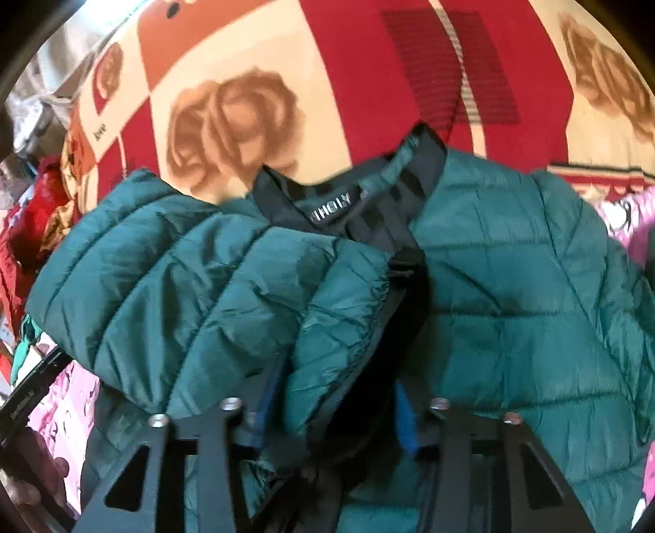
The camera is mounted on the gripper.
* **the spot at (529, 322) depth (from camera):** 0.11m
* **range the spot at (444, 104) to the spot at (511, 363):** 0.21m
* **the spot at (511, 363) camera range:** 0.10m
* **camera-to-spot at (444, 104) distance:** 0.16m
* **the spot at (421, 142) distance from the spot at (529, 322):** 0.15m
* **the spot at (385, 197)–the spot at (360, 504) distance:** 0.19m
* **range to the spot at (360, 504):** 0.08m
